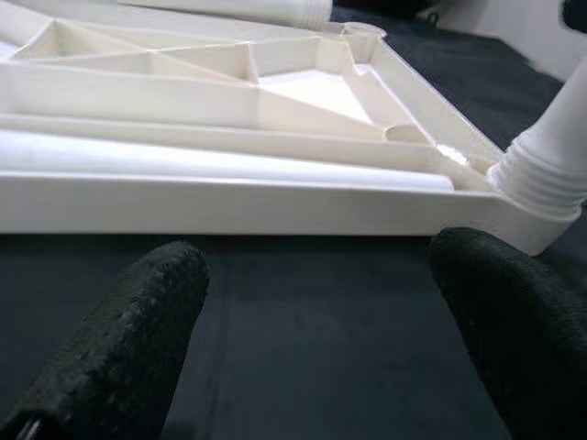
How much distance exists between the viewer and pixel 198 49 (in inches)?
11.18

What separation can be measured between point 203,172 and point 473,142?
188mm

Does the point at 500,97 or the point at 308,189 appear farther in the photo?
the point at 500,97

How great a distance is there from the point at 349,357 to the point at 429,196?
0.09 meters

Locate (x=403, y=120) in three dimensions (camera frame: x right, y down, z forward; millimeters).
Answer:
(83, -78, 292)

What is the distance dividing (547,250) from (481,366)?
0.20 metres

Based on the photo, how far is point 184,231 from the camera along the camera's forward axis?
184 mm

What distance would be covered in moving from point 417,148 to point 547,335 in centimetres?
19.3

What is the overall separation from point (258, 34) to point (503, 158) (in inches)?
10.22

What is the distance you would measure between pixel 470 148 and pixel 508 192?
2.27 inches

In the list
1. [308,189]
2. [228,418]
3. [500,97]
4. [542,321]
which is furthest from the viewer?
[500,97]

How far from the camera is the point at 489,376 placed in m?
0.08

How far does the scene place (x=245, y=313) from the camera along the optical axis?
0.549 feet

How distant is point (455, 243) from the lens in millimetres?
92

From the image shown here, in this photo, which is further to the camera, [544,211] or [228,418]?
[544,211]

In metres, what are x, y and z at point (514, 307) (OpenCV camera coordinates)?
(0.041, 0.016, 0.070)

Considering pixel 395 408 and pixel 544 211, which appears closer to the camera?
pixel 395 408

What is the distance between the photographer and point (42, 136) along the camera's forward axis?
0.17 meters

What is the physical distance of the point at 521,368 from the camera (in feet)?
0.22

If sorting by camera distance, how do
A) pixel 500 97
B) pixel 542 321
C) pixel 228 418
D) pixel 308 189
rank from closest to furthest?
pixel 542 321
pixel 228 418
pixel 308 189
pixel 500 97

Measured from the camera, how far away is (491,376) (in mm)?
76

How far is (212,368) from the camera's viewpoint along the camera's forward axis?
146 millimetres

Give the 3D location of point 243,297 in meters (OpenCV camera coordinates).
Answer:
(-0.024, 0.036, 0.173)
